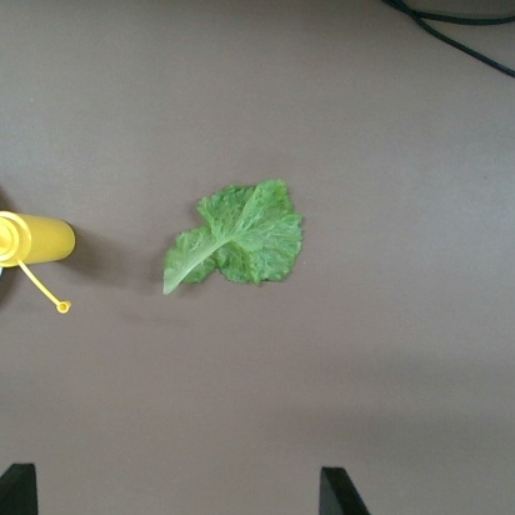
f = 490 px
The translucent yellow squeeze bottle lies roughly 31 centimetres from the fingertips.
Looking down the gripper's axis, the fingertips are behind the green lettuce leaf by 38 centimetres.
Lining up the fingers on the green lettuce leaf means moving them 5 centimetres right and 9 centimetres up.
